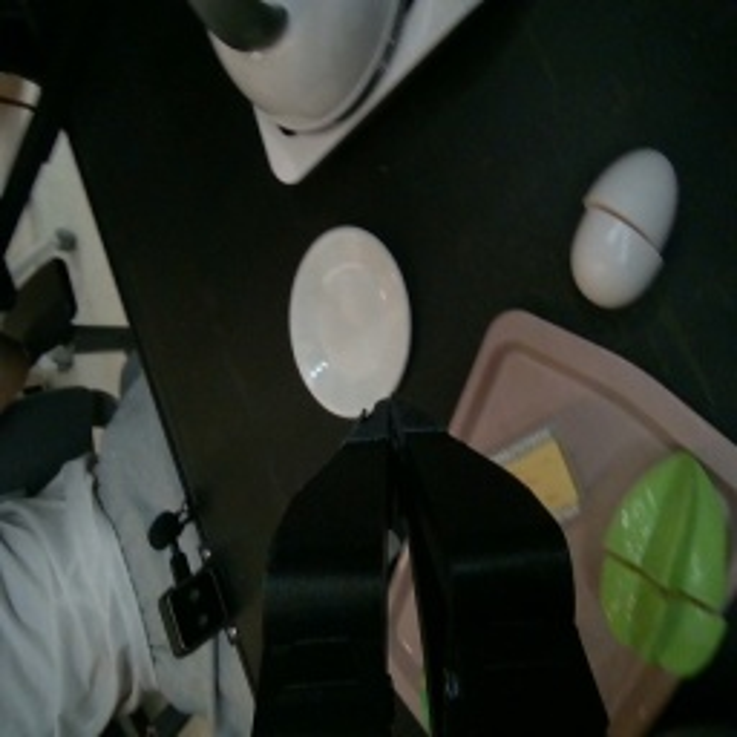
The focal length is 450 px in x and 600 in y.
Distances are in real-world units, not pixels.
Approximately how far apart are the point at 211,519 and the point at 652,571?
1.160 ft

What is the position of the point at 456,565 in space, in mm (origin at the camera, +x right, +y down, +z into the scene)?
(14, 24, 73)

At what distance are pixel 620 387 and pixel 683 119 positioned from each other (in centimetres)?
10.4

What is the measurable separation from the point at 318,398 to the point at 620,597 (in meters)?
0.21

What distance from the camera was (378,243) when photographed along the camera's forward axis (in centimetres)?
30.6

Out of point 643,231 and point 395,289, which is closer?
point 643,231

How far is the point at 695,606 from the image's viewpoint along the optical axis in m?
0.22

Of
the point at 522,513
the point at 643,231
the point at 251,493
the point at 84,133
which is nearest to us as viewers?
the point at 522,513

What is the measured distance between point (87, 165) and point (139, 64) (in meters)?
0.12

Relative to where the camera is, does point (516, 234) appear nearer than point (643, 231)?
No

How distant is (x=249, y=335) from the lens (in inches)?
15.01

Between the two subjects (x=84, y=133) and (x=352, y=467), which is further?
(x=84, y=133)

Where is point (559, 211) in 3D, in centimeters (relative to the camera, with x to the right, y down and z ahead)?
(10.7, -6.5, 25.4)

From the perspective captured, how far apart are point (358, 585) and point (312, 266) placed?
10.93 inches

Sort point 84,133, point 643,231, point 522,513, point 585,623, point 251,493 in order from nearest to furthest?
point 522,513, point 643,231, point 585,623, point 251,493, point 84,133

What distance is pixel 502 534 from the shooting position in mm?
76

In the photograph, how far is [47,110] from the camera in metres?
0.50

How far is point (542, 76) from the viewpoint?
25.3 cm

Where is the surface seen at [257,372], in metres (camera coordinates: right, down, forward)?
(-0.095, 0.004, 0.379)

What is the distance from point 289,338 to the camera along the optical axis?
1.180ft

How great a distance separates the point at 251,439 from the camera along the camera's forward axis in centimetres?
38.9

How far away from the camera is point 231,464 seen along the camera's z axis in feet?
1.33

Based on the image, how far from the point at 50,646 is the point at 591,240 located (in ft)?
2.10
